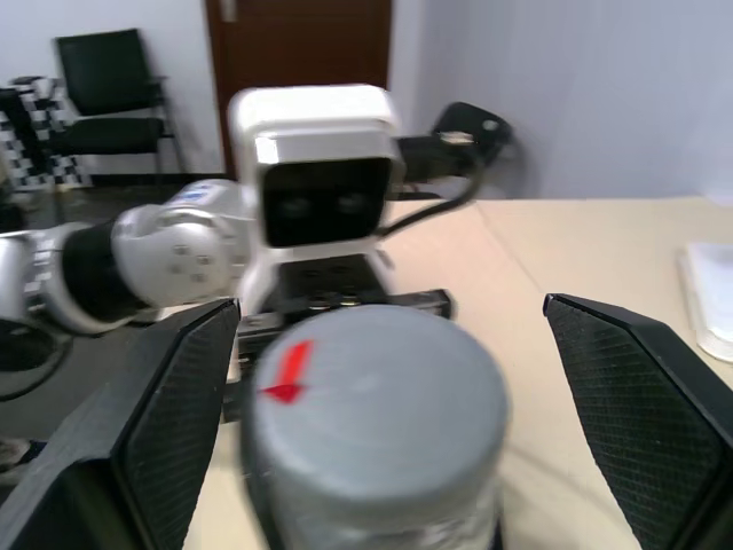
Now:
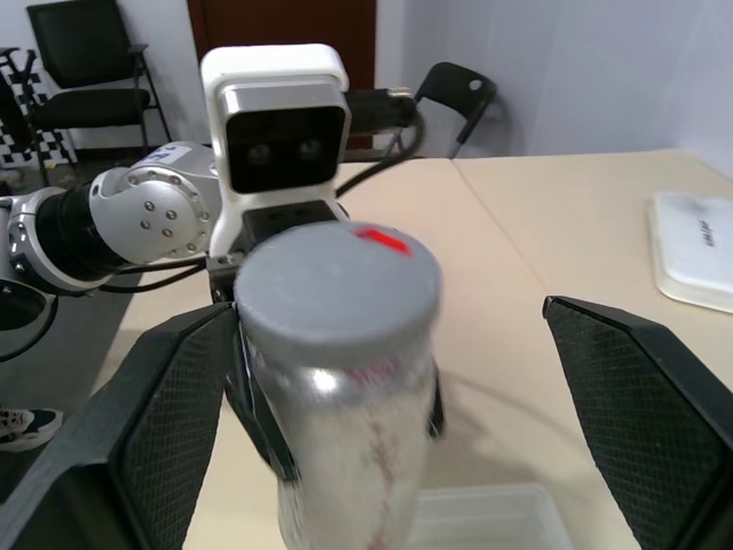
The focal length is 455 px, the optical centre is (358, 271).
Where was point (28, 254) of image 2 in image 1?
[49, 300]
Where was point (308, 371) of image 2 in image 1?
moved
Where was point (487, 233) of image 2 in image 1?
[515, 279]
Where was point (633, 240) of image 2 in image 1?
[667, 291]
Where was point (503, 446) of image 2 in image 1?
[549, 522]
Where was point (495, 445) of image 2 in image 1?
[540, 520]
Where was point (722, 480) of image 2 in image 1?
on the gripper
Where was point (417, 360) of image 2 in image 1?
moved
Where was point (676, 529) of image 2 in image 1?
on the gripper
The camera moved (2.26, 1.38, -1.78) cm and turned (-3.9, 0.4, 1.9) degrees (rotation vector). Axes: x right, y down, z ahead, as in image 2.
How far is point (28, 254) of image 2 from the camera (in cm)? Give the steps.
In image 1: (49, 300)
Lens distortion: small
Without the rotation = (49, 300) rotated by (3.9, -0.4, -1.9) degrees = (46, 279)
Parallax in y = 279 − 254 = 25 px
Pixels from centre = 279 − 271 = 8 px
Depth = (focal length × move down − pixels from centre × move ahead) ÷ parallax = (455 × 1.38 − 8 × (-1.78)) ÷ 25 = (627.9 − (-14.24)) ÷ 25 = 642.14 ÷ 25 = 25.7 cm
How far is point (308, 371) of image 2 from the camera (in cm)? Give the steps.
In image 1: it moved, so can't triangulate
Depth ≈ 9.5 cm
